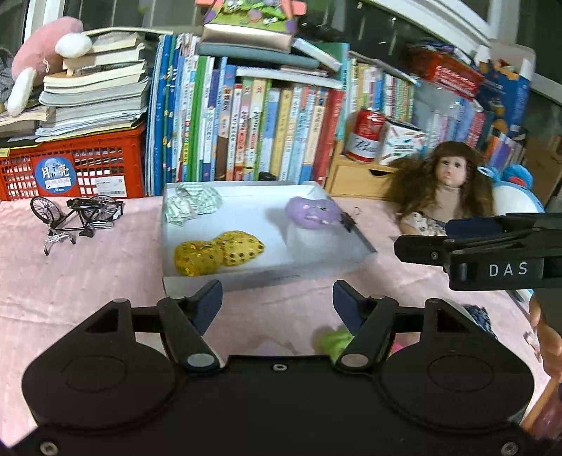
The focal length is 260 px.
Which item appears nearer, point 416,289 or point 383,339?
point 383,339

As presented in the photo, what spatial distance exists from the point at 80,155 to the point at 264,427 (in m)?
0.491

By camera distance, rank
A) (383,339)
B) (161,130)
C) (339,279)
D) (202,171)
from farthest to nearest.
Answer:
(202,171)
(161,130)
(339,279)
(383,339)

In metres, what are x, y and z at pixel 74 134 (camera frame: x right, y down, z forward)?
(-0.325, -0.137, 0.305)

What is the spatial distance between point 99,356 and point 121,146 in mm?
413

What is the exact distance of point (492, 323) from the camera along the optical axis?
31.4cm

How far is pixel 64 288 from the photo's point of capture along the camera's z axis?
24.5 centimetres

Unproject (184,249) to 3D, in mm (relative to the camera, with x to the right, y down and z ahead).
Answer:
(-116, 35, 306)

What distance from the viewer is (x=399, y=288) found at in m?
0.363

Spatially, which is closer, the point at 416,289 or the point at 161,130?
the point at 416,289

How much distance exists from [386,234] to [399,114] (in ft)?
1.023

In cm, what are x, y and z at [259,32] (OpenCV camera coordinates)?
(-3.6, -33.8, 38.1)

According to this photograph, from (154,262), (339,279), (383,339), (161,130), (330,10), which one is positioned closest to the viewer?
(383,339)

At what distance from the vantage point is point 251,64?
404 mm

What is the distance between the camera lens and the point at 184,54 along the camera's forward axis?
13.13 inches

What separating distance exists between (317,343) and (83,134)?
458mm

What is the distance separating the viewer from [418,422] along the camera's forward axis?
0.115 feet

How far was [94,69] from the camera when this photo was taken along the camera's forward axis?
11.42 inches

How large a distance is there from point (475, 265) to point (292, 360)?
0.099 metres

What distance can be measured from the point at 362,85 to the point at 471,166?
0.951ft

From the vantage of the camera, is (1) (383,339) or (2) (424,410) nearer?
(2) (424,410)

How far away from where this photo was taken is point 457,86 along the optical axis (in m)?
0.514

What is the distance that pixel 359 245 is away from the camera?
398mm
